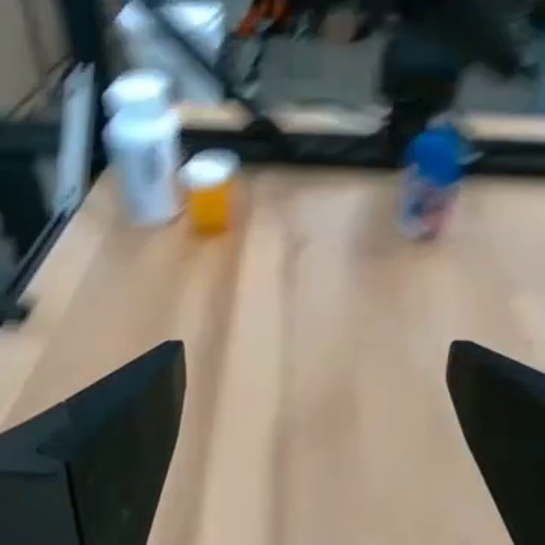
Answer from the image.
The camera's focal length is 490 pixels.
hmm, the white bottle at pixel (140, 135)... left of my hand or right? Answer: Left
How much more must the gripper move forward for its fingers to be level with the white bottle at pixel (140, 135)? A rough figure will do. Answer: Roughly 0.35 metres
